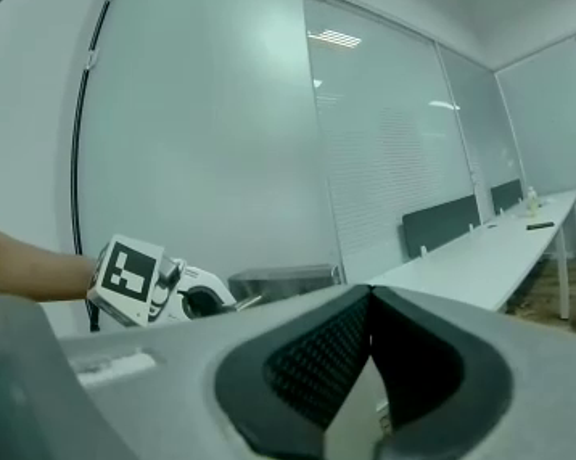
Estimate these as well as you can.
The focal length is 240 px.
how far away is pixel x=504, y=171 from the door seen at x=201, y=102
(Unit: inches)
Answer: They're about 91.5 in apart.
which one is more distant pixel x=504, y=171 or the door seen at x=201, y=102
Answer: The more distant is pixel x=504, y=171.
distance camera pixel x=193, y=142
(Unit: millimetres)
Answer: 842 mm.
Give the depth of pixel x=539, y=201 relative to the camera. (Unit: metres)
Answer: Its depth is about 1.325 m.
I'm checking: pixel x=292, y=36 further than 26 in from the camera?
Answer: yes
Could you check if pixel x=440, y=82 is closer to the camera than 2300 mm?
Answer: yes
